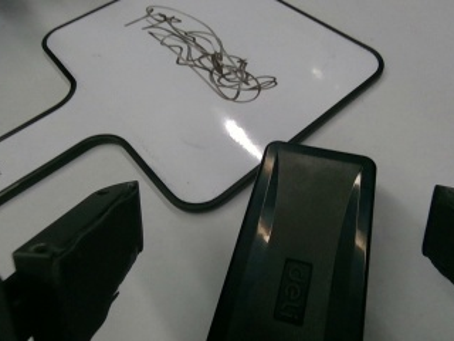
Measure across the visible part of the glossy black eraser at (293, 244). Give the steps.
Actual size ≈ 4.9 cm
Opposite edges: (237, 240), (370, 251)
Size in pixels = √((370 − 237)² + (251 − 240)²) = 133 px
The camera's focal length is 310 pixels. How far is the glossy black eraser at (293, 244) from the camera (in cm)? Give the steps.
Distance from the camera = focal length × actual size / size in pixels = 310 × 4.9 / 133 = 11.4 cm
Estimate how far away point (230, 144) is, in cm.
16.9
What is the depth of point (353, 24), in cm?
22.5
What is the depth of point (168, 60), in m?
0.21
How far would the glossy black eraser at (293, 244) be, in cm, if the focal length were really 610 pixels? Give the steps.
Distance from the camera = focal length × actual size / size in pixels = 610 × 4.9 / 133 = 22.5 cm
